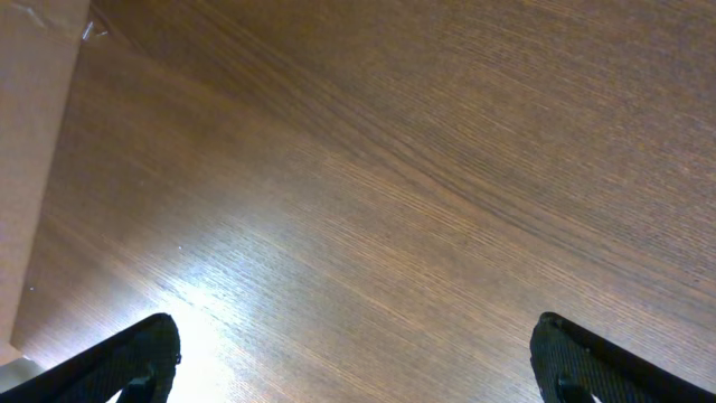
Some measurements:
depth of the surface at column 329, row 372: 31.9cm.
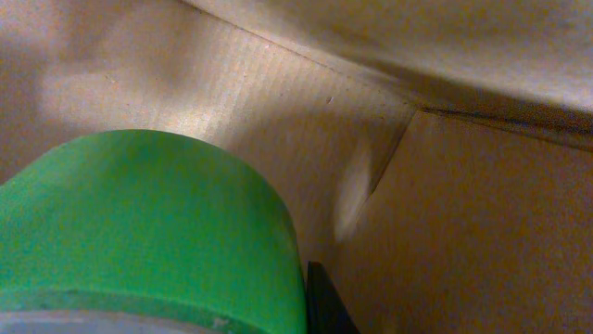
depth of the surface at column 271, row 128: 12.9cm.
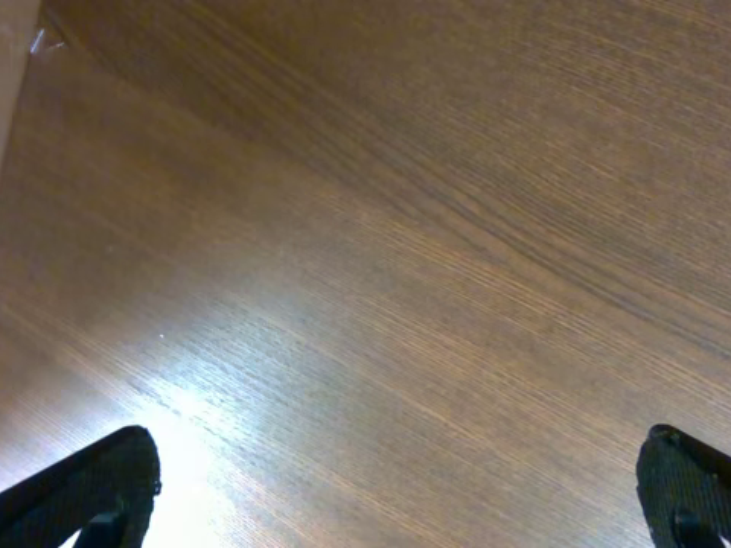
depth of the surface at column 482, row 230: 27.3cm.
